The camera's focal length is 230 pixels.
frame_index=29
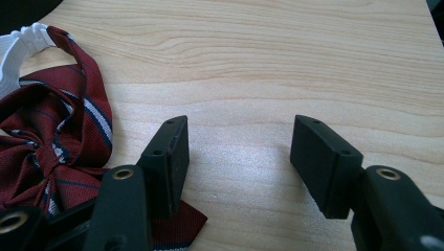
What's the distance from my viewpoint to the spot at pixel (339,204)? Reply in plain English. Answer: 2.8 in, roughly.
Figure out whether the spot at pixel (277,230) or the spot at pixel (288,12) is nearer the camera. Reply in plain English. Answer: It looks like the spot at pixel (277,230) is nearer.
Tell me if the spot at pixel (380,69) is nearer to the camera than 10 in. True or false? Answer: True.
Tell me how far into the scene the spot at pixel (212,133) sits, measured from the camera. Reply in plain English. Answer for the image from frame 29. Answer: The spot at pixel (212,133) sits about 4.7 in away.
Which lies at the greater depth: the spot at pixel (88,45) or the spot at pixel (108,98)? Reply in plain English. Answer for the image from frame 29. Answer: the spot at pixel (88,45)
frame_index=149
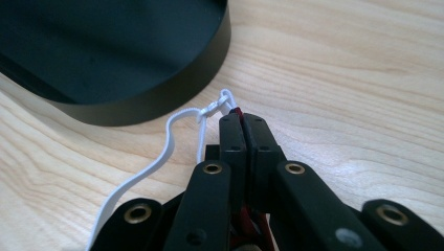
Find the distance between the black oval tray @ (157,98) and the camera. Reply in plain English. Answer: Approximately 5.2 in.
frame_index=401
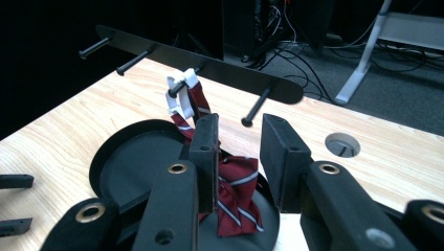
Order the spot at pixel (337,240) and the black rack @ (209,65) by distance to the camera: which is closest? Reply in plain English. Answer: The spot at pixel (337,240) is closer to the camera.
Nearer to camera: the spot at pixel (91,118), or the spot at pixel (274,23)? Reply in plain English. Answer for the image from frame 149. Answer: That would be the spot at pixel (91,118).
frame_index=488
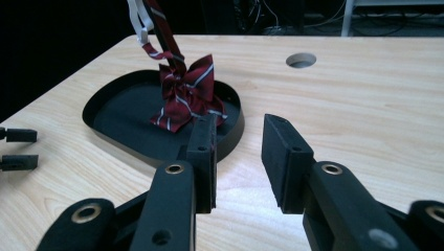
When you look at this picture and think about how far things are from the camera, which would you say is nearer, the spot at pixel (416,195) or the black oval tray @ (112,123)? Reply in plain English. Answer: Looks like the spot at pixel (416,195).
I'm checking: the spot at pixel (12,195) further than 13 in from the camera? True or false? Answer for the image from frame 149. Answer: False.
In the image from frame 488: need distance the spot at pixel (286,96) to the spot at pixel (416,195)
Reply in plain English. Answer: It's about 7.3 in.
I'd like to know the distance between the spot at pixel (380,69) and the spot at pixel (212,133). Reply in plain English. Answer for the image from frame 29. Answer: It's about 4.4 in.
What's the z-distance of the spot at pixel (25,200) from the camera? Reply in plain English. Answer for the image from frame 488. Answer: 12.2 in from the camera.
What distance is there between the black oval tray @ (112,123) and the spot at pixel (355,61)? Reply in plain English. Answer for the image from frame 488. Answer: My estimate is 16.1 in.
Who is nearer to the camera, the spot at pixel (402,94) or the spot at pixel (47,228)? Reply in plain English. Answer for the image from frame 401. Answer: I'd say the spot at pixel (47,228).
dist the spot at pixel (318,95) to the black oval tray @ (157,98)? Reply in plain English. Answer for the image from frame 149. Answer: ~3.9 in
